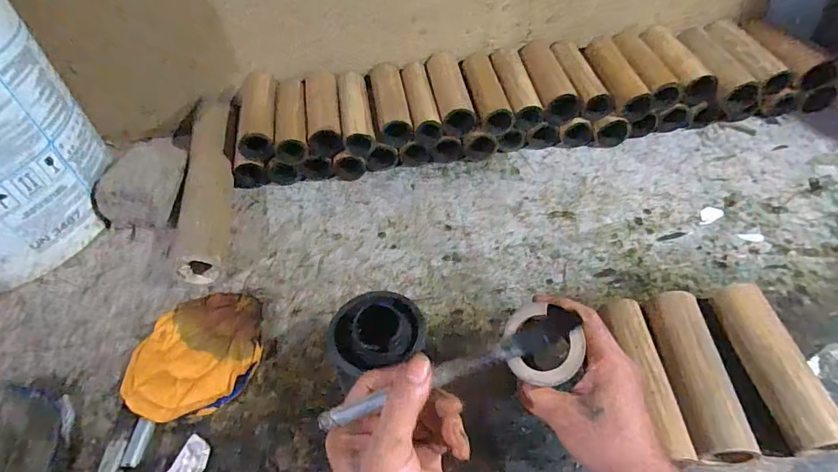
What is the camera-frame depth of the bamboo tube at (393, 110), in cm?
79.4
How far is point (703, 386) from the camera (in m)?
0.472
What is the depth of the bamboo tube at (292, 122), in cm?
77.7
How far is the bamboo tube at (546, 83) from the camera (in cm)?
78.8
